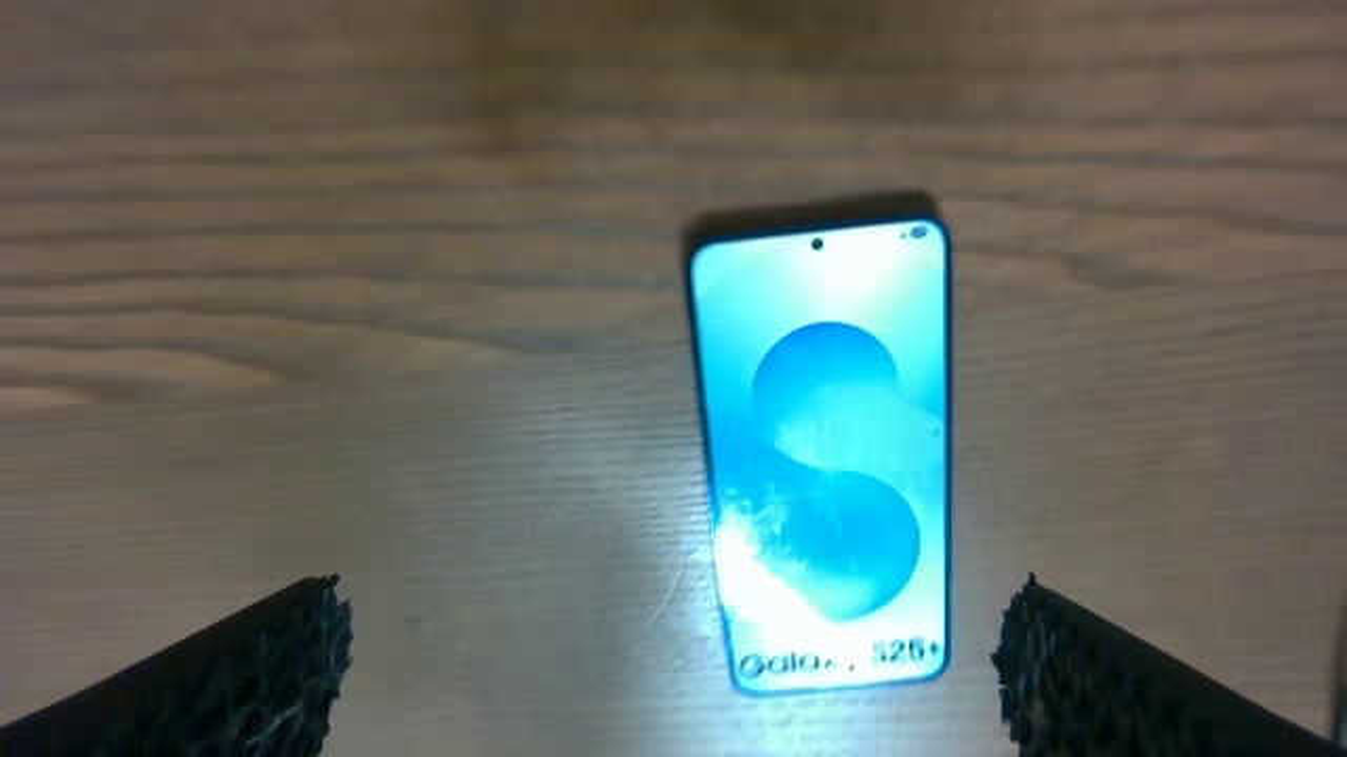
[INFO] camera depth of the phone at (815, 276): 20 cm
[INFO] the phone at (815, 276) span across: 7 cm
